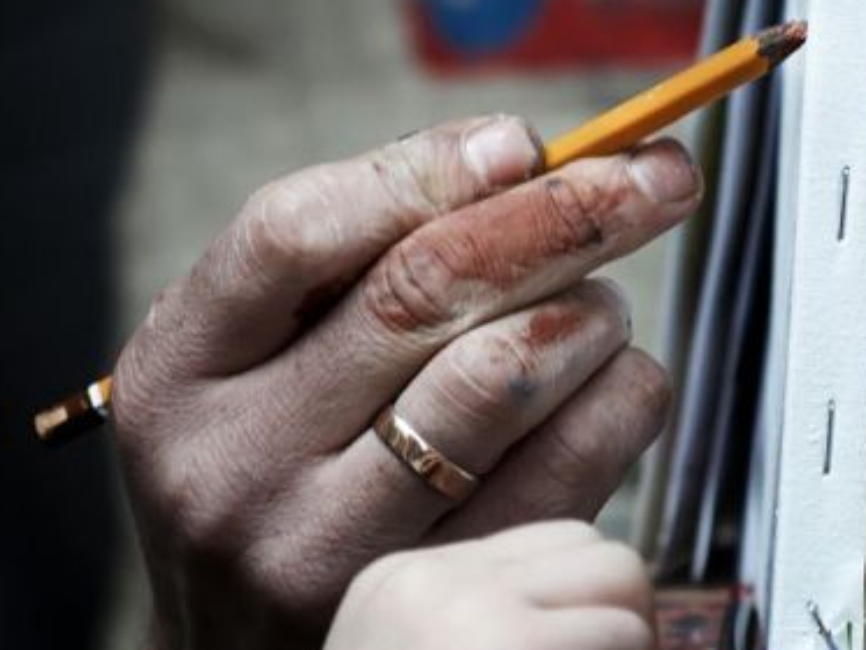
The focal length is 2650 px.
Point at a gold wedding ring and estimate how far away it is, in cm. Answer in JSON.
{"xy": [423, 456], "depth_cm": 47.5}
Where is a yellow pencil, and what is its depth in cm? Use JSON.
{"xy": [560, 154], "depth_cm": 46.7}
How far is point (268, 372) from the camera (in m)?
0.492
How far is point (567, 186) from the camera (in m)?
0.456
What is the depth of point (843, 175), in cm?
42.6
